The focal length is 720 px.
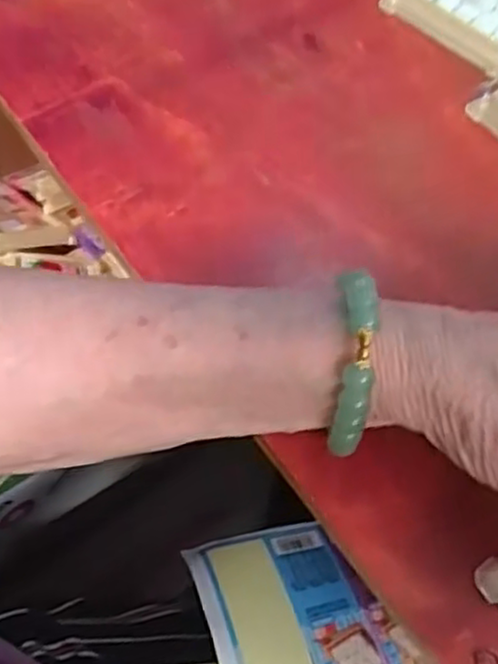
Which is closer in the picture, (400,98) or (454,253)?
(454,253)

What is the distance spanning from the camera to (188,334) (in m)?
0.22

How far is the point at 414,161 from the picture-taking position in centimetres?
33.1

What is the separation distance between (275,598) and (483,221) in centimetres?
23.4

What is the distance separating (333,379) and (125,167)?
0.532 ft

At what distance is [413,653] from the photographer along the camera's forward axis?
40.5cm

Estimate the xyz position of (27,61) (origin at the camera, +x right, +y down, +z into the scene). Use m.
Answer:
(-0.108, -0.132, 0.361)

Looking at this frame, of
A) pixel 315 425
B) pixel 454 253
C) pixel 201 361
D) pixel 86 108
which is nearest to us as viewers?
pixel 201 361

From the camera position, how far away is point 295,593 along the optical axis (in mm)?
404

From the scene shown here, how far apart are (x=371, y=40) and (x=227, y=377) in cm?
23.6

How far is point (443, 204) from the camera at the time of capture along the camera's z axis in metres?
0.32

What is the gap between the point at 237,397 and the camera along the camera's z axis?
22.9 centimetres

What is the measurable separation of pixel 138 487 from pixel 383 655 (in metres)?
0.27

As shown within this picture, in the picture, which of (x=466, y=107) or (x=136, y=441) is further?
(x=466, y=107)

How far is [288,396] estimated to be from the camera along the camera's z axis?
0.750ft

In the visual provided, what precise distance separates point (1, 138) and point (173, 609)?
406 millimetres

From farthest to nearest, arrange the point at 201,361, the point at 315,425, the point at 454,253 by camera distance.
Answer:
the point at 454,253 → the point at 315,425 → the point at 201,361

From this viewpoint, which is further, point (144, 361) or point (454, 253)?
point (454, 253)

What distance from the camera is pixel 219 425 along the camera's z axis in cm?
24.0

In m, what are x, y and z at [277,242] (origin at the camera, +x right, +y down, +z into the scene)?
(0.013, -0.039, 0.316)

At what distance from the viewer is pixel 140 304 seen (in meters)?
0.23

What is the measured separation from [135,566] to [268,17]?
1.524 ft

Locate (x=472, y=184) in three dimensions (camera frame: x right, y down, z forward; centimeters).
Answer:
(10.1, -6.6, 32.2)
